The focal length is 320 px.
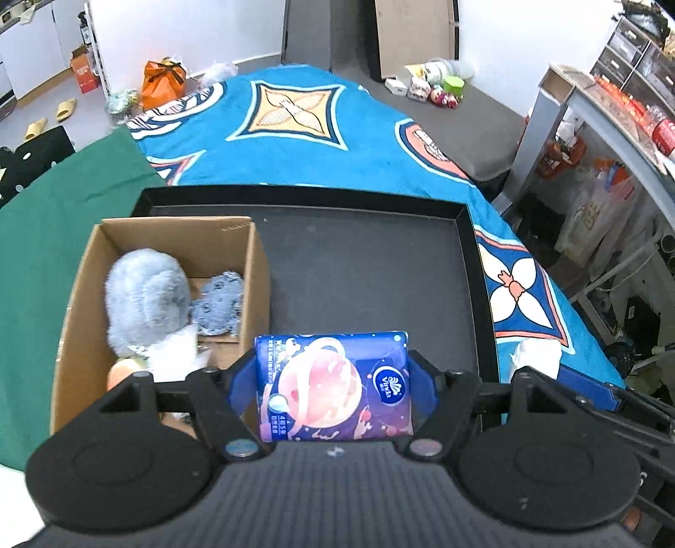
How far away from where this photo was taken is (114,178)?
37.9cm

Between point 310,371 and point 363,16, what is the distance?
76.8 cm

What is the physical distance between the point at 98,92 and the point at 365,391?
2.092m

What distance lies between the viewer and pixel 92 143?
1.343 feet

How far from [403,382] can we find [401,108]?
62.3 cm

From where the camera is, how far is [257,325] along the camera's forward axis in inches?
9.24

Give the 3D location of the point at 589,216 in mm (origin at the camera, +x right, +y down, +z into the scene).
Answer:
(574, -144, 524)

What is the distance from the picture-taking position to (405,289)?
342 millimetres

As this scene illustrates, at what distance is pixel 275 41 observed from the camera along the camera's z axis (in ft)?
4.238

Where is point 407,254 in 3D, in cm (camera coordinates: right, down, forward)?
(8.5, -3.0, 36.2)

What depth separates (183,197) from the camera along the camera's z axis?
1.156 feet

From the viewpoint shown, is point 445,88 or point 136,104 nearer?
point 445,88

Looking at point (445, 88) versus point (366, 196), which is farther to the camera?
point (445, 88)

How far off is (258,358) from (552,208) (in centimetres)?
92.7

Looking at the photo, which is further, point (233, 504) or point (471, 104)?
point (471, 104)

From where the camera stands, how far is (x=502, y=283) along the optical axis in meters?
0.362

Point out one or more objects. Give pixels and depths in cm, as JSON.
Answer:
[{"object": "blue tissue pack", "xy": [333, 386], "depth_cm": 12.4}, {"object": "black tray", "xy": [468, 235], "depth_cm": 36.0}, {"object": "cardboard box", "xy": [252, 269], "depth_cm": 22.7}, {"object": "grey plush toy", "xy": [145, 299], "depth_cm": 21.4}, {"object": "bluish knitted cloth", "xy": [220, 305], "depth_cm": 27.7}, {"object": "blue patterned blanket", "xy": [329, 143], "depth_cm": 44.8}]

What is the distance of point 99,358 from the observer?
0.218m
